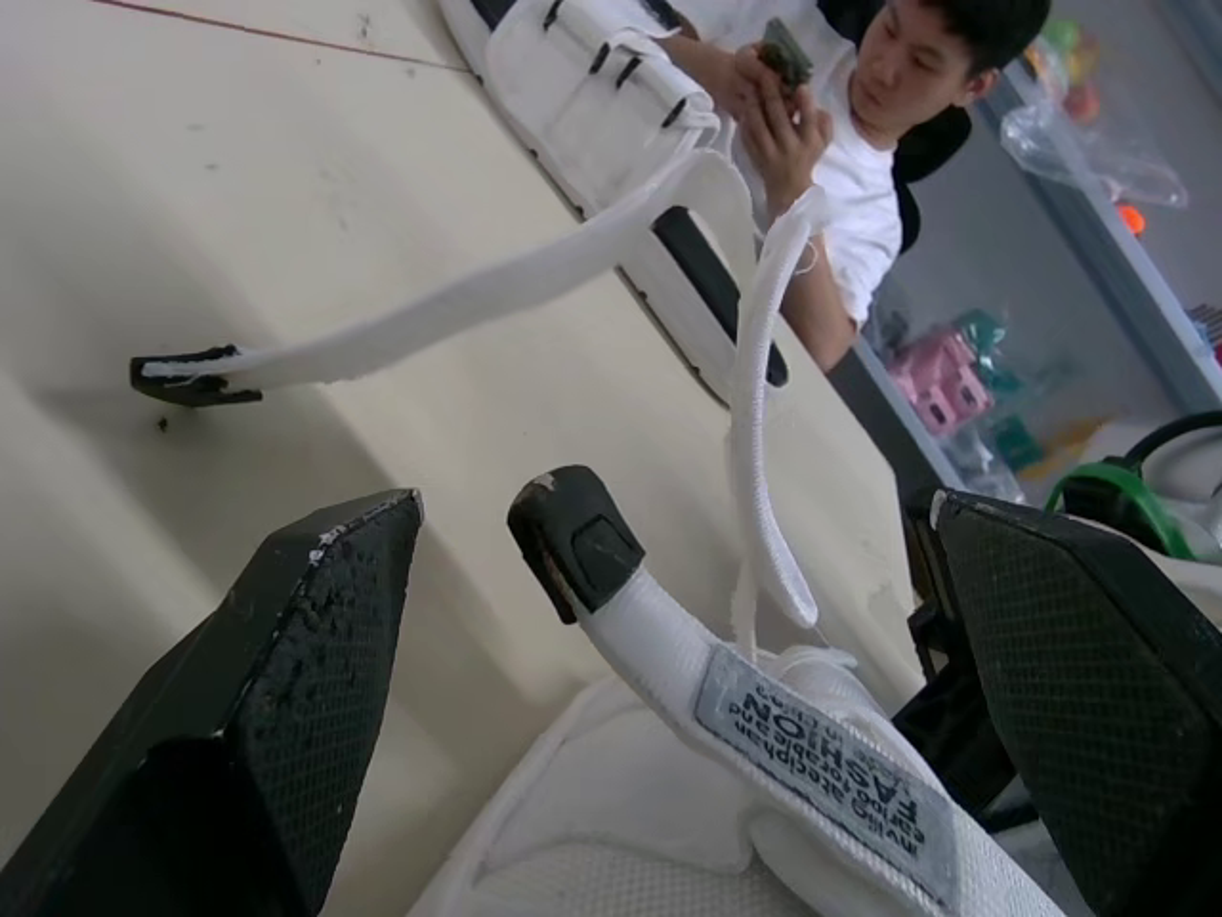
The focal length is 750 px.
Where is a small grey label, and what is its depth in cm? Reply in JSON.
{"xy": [804, 749], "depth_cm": 7.7}
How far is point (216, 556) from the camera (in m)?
0.114
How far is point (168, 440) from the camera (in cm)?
11.8
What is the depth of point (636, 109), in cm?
32.9
